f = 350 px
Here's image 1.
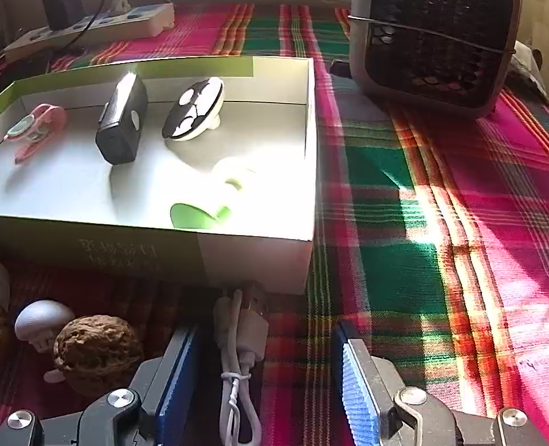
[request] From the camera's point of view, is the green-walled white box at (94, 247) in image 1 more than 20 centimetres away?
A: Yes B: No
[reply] B: No
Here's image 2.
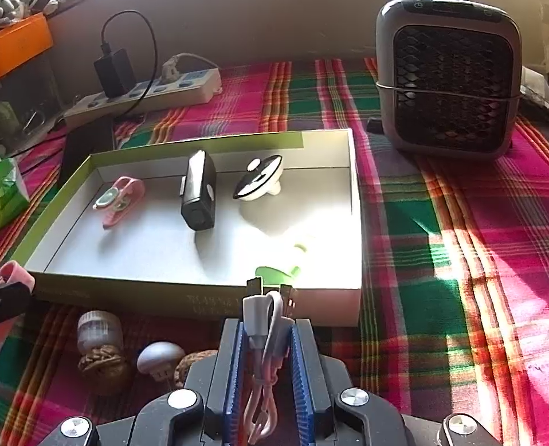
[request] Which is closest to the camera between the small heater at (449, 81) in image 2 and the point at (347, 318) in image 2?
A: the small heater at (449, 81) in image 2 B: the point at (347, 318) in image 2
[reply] B: the point at (347, 318) in image 2
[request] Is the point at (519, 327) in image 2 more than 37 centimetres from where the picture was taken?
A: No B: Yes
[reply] A: No
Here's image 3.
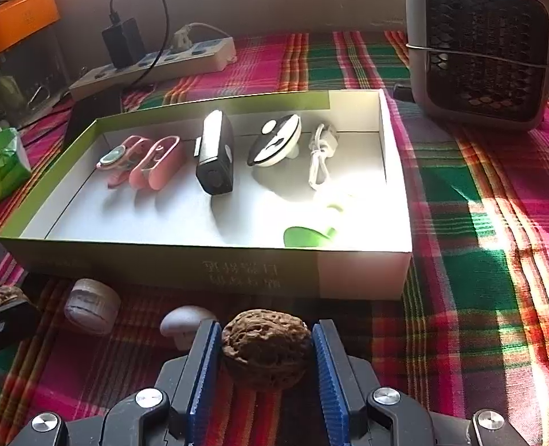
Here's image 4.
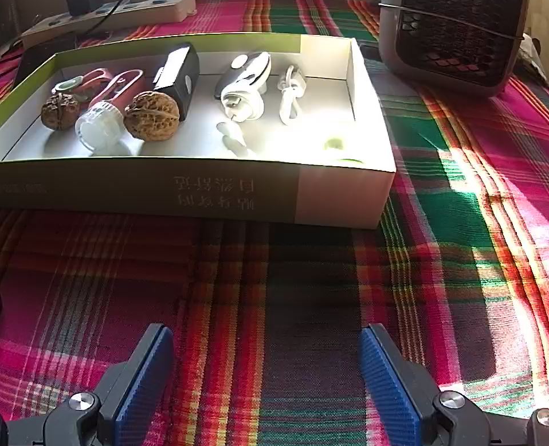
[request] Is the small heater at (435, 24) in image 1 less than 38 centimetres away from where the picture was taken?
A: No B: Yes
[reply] B: Yes
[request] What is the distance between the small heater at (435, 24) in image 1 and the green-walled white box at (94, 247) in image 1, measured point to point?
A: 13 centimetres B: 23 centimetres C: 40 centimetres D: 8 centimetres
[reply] B: 23 centimetres
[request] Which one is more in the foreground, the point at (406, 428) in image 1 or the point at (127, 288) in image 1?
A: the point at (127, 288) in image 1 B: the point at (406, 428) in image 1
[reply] B: the point at (406, 428) in image 1
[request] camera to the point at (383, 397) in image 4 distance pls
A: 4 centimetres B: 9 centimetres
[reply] B: 9 centimetres
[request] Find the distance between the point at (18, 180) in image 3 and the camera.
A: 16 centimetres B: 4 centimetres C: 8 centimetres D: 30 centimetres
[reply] D: 30 centimetres
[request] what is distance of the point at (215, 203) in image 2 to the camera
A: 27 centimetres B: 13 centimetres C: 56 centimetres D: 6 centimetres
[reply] A: 27 centimetres
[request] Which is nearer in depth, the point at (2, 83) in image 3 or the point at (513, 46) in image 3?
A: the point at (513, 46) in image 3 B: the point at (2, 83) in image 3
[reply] A: the point at (513, 46) in image 3
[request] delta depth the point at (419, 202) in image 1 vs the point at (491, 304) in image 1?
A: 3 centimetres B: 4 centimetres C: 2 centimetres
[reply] B: 4 centimetres
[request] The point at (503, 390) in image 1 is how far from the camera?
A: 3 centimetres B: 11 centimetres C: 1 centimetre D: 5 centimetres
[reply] B: 11 centimetres
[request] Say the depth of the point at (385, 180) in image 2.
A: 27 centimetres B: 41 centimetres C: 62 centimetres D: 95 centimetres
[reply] A: 27 centimetres
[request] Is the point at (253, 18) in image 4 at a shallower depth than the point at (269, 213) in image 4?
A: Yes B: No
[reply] B: No
